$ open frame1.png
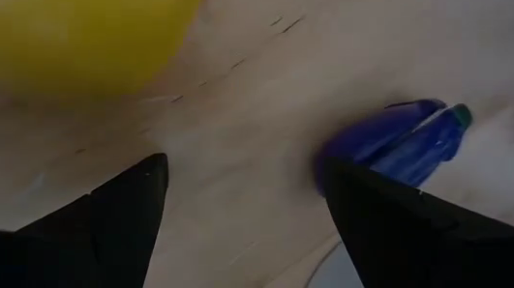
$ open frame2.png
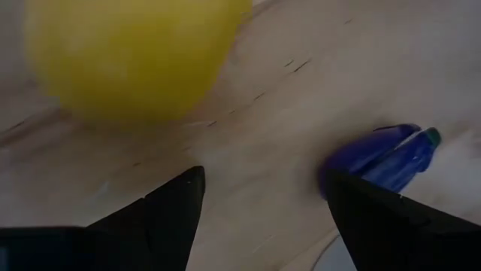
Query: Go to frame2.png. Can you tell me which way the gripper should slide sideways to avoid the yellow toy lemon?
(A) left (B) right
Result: (B)
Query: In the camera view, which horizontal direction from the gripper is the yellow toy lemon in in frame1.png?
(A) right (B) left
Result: (B)
